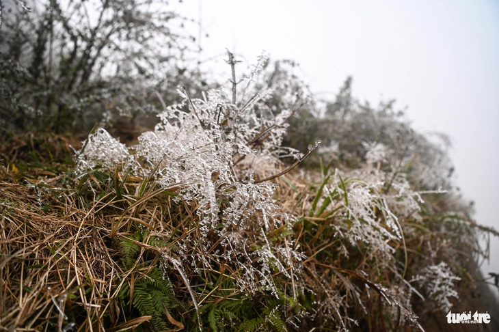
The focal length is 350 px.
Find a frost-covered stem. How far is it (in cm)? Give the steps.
Pixel: (287, 169)
Edge pixels: (255, 182), (313, 150)
Size in pixels = √((313 - 255)² + (182 - 150)²) = 66 px
Physical size ≈ 13.0 cm
Distance from the camera = focal length · physical size / size in pixels = 350 · 13.0 / 66 = 68.9 cm
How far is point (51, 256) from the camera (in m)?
0.572
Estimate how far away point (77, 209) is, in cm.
68.0
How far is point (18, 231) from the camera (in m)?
0.603
